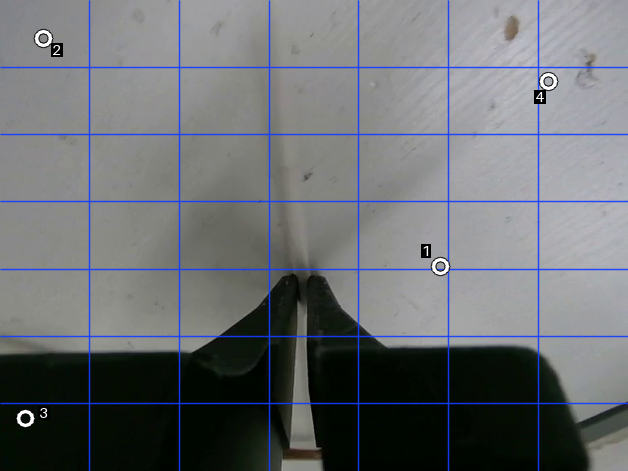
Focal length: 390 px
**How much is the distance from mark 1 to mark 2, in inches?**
Roughly 5.6 inches

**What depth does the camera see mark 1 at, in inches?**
Roughly 5.8 inches

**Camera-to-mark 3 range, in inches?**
Roughly 1.2 inches

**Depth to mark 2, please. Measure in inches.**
Roughly 3.9 inches

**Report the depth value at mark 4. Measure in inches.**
Roughly 4.3 inches

